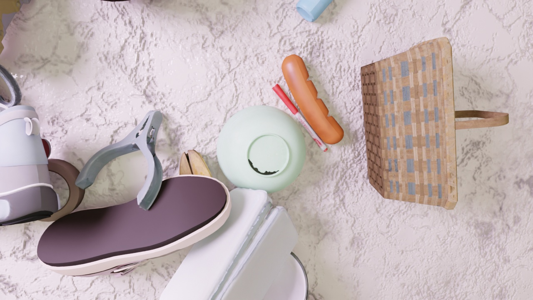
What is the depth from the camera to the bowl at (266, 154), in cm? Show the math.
Opposite edges: (216, 149), (306, 149)
Actual size across the view: about 14.2 cm
Apparent size = 306 - 216 = 90 px
Focal length: about 380 px
Distance = focal length * actual size / apparent size = 380 * 14.2 / 90 = 60.0 cm
